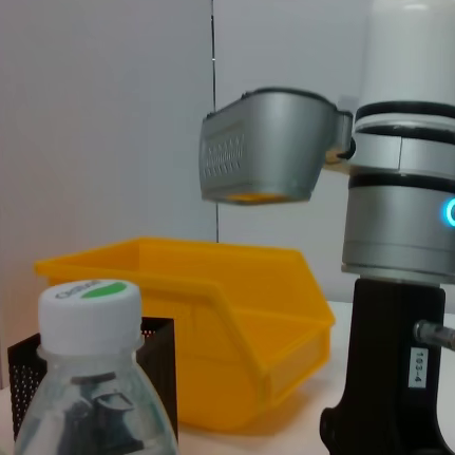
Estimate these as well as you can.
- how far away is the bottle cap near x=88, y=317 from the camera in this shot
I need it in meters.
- 0.204 meters
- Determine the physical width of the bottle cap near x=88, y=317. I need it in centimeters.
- 3.2 centimeters
